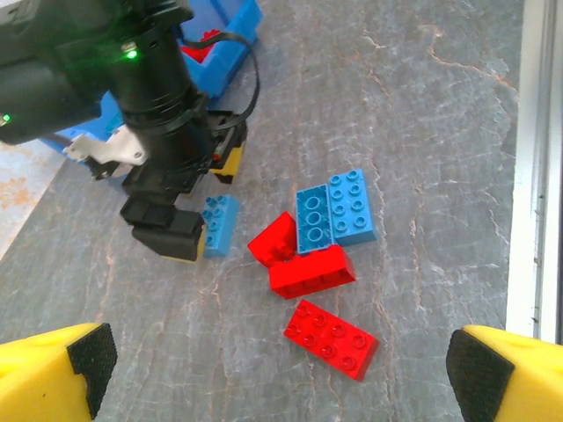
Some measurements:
> the depth at the surface at (438, 267)? Tell me briefly.
It's 25.9 cm away.
> Report the depth value at the green light at (131, 54). Tell me briefly.
20.9 cm from the camera.
> Please identify which of the surface at (458, 91) and the surface at (547, 209) is nearest the camera. Tell me briefly.
The surface at (547, 209), by the look of it.
> I want to know how far the surface at (390, 264) is from the camera. Tell me briefly.
27.7 cm from the camera.
> is the surface at (288, 316) more distant from the lens than the surface at (305, 157)
Write 1 for yes and 0 for no.
0
> Camera distance of the surface at (189, 236)? Tell me briefly.
Roughly 28.0 cm.
> Distance from the surface at (390, 264) to the green light at (131, 54)? Tell me briefly.
Roughly 23.6 cm in a straight line.
